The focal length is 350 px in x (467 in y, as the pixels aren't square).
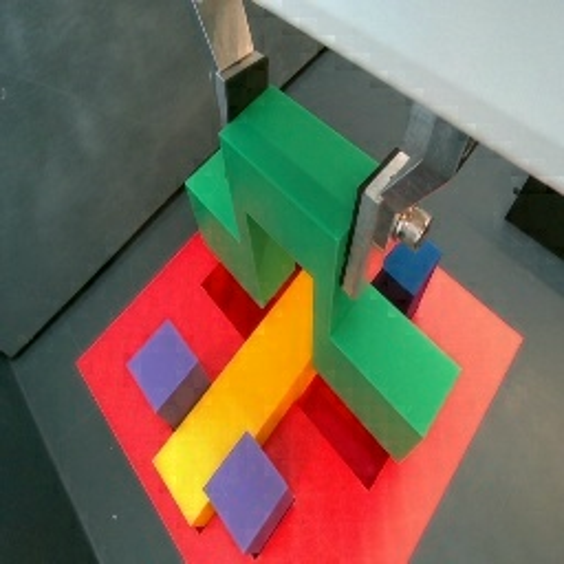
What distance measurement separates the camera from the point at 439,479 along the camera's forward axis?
207 mm

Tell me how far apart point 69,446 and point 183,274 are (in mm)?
148

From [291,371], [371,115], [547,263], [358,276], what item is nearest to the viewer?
[358,276]

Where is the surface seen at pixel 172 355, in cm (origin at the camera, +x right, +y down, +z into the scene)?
(-5.7, 3.0, 19.3)

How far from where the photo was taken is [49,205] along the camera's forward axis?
323mm

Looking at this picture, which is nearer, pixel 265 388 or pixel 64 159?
pixel 265 388

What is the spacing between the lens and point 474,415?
0.219 meters

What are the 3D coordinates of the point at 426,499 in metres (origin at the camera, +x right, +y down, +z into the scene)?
(0.090, 0.096, 0.204)

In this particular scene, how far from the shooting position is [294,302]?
230 millimetres

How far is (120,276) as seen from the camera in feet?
1.152

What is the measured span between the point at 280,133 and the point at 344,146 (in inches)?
1.08

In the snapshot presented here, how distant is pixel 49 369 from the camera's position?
319 mm

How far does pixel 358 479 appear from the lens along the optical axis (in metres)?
0.211

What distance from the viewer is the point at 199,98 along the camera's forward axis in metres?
0.381

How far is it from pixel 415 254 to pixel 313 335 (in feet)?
0.239

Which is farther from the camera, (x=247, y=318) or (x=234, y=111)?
(x=247, y=318)

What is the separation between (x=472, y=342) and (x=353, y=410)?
0.101 m

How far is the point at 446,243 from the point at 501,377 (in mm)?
130

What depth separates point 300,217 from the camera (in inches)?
5.23

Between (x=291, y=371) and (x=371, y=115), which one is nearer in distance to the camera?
(x=291, y=371)

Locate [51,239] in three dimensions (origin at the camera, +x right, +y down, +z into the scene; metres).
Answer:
(-0.213, -0.032, 0.326)

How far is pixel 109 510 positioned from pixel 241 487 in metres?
0.166

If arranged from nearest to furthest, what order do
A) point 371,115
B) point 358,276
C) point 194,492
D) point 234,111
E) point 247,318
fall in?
point 358,276, point 234,111, point 194,492, point 247,318, point 371,115
